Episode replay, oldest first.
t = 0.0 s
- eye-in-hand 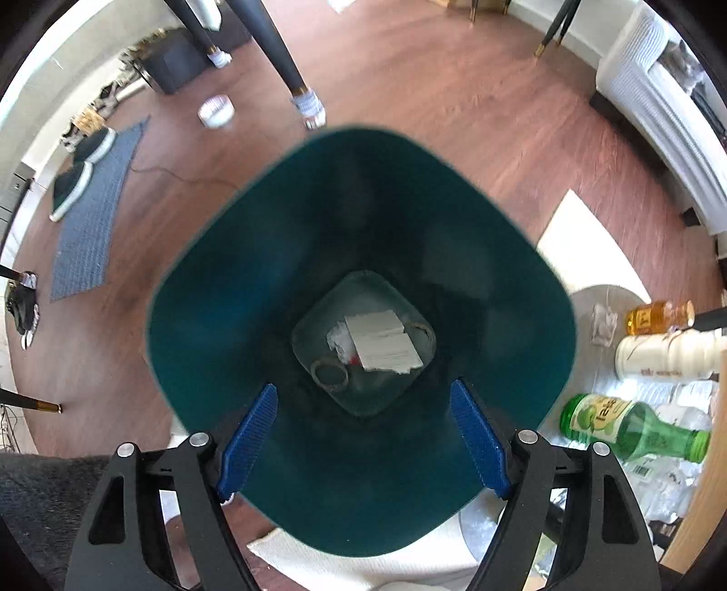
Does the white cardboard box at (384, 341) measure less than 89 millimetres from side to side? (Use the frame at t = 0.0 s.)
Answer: Yes
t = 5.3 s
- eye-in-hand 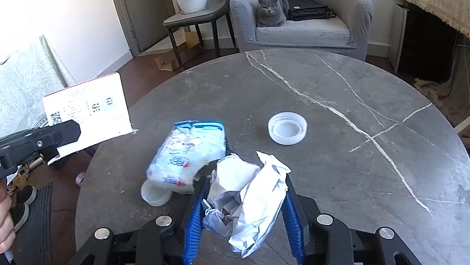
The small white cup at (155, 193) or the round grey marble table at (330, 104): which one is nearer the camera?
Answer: The small white cup is the nearer one.
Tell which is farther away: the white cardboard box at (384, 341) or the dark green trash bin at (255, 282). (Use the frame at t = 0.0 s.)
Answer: The white cardboard box is further away.
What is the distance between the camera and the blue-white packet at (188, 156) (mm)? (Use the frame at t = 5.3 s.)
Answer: I'd say 169 millimetres.
